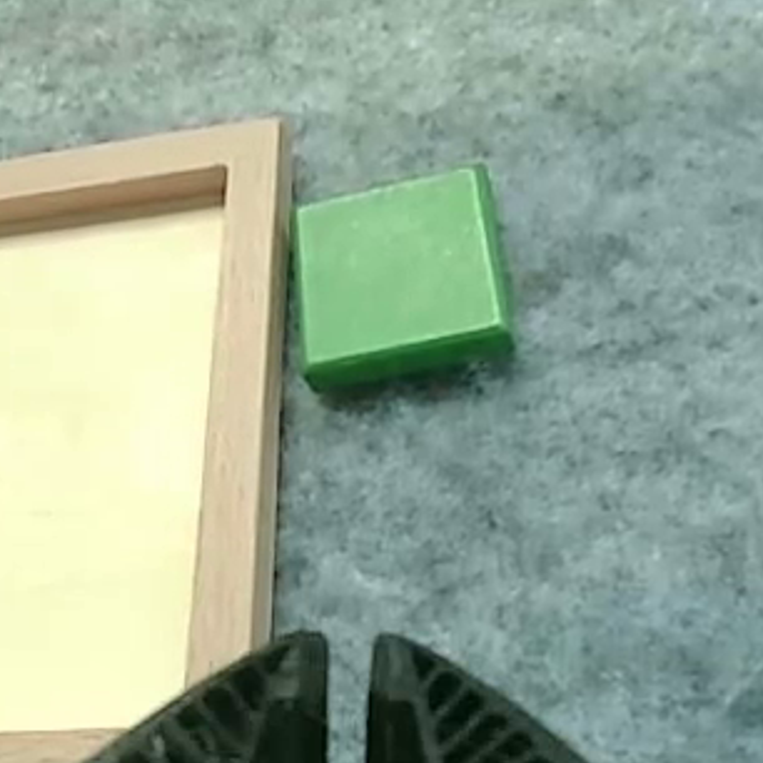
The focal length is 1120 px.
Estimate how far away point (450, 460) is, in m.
0.182
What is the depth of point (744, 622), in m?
0.160
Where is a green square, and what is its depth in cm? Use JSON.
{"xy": [400, 263], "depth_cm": 18.7}
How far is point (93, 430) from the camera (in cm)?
19.7
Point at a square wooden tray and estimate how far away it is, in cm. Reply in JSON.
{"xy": [66, 315], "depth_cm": 20.9}
